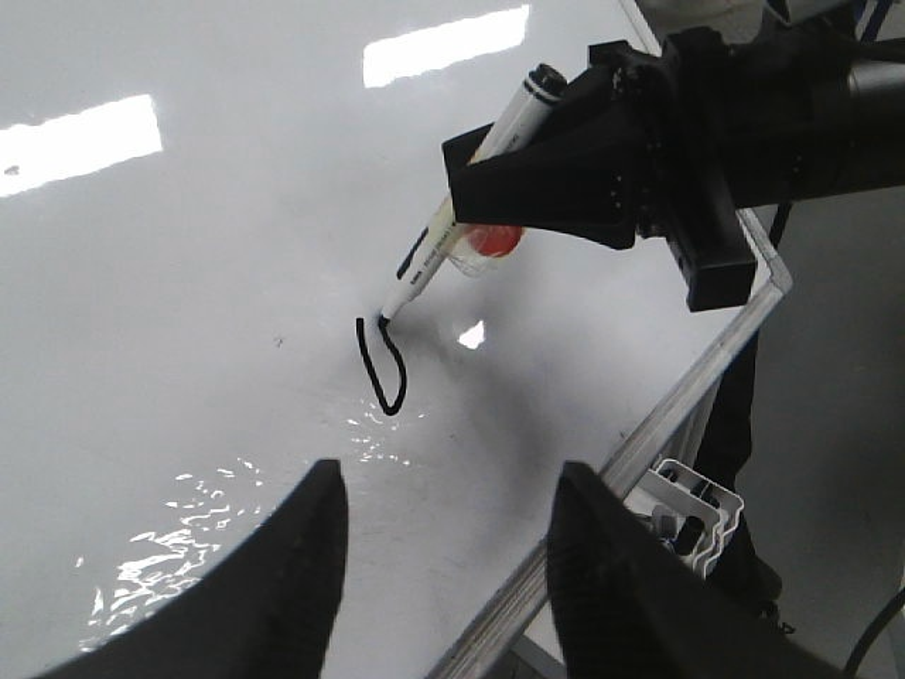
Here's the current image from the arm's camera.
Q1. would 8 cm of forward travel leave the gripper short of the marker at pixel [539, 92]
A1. yes

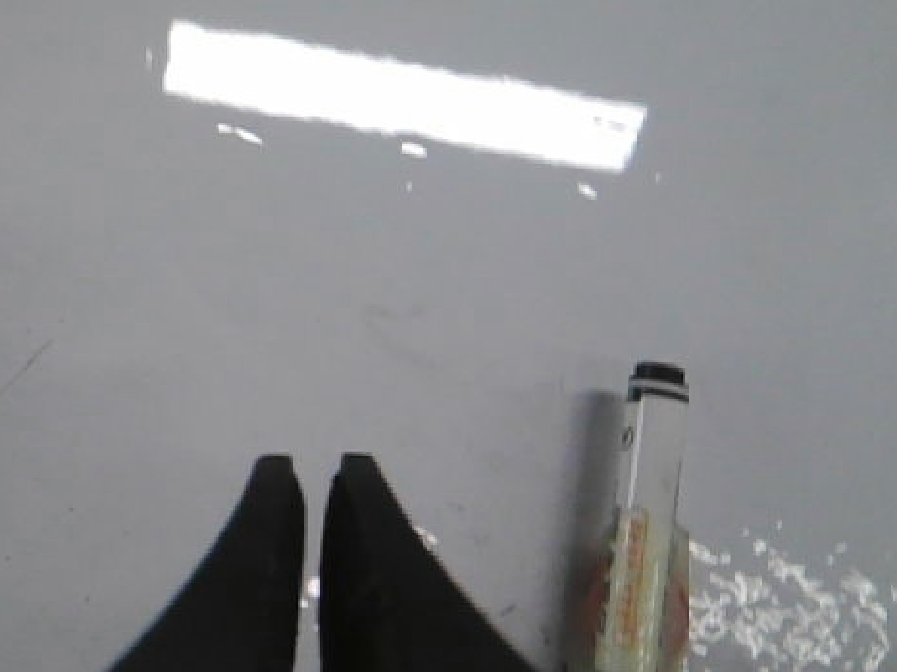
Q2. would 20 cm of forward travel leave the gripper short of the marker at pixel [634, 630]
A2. no

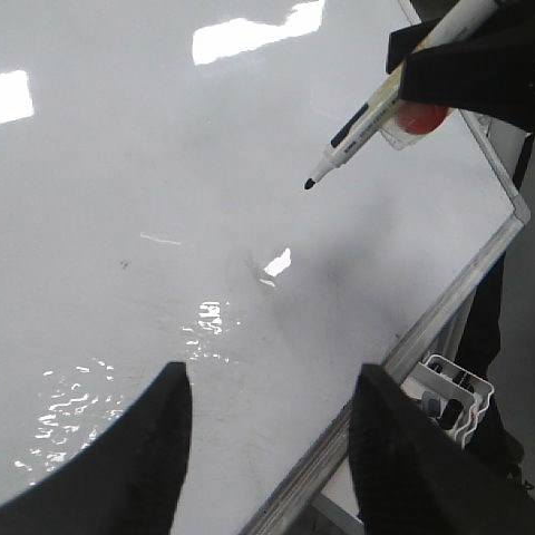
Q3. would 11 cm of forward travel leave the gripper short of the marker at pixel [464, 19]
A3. yes

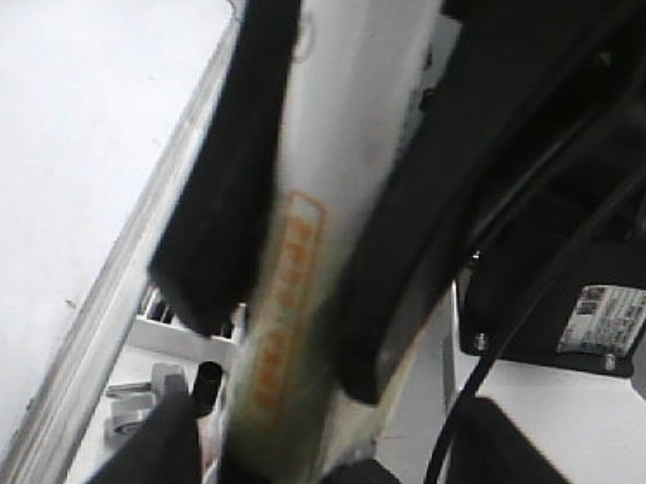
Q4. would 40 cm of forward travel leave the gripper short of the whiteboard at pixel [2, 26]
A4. no

